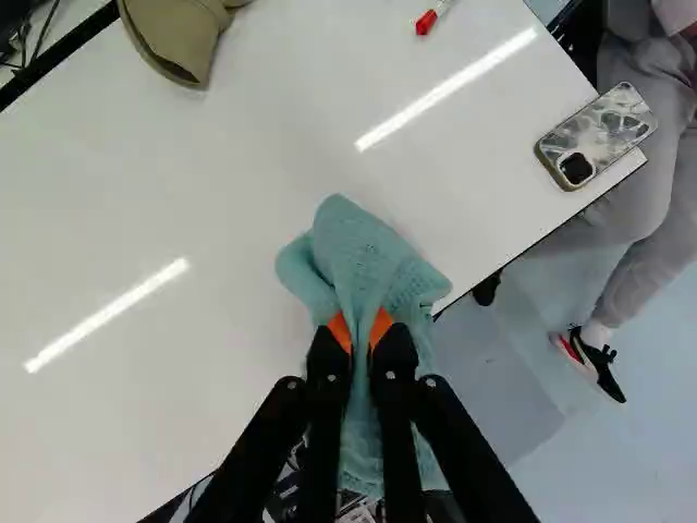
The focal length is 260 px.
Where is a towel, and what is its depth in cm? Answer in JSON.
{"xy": [370, 256], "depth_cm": 19.7}
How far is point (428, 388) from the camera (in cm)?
12.1
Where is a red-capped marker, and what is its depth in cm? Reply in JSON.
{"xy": [427, 22], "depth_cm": 32.6}
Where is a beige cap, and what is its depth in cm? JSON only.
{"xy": [180, 33], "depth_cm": 31.5}
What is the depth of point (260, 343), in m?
0.328
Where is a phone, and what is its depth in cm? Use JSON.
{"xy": [599, 136], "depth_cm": 32.3}
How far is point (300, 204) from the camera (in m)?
0.336
